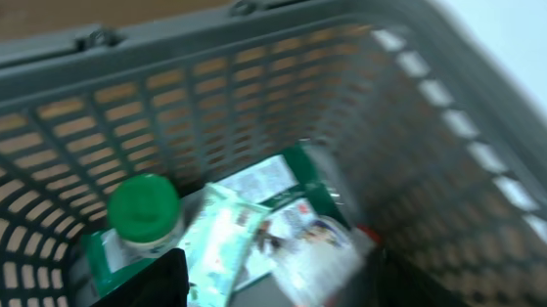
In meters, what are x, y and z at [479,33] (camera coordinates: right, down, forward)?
(0.321, -0.186, 0.481)

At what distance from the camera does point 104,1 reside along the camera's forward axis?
467 mm

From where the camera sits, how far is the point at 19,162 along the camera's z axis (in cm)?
24.9

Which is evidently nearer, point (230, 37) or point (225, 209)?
point (230, 37)

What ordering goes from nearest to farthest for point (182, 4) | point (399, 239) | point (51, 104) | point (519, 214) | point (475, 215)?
point (51, 104)
point (519, 214)
point (475, 215)
point (399, 239)
point (182, 4)

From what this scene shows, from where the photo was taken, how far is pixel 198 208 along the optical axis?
39.6cm

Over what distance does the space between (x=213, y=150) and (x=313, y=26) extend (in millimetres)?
180

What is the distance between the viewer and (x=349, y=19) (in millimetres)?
286

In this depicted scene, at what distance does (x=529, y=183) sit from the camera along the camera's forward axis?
232 millimetres

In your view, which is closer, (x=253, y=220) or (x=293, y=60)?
(x=293, y=60)

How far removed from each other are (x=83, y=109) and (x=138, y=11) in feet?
0.992

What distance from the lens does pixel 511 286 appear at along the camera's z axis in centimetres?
23.8

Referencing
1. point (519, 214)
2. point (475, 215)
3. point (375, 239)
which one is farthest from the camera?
point (375, 239)

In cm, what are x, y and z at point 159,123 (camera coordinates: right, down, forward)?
(-10.4, -2.7, 29.4)

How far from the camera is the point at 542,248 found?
0.227 m

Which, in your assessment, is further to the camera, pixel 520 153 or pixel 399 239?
pixel 399 239

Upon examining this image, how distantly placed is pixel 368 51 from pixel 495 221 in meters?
0.193

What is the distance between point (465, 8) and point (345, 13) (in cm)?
33.3

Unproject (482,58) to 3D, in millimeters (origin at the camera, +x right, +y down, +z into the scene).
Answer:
(169, -77, 249)

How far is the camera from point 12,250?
27.7 cm

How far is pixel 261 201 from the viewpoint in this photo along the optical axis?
41.5 cm

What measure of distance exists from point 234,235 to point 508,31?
477 mm

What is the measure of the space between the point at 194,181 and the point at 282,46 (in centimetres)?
21.6
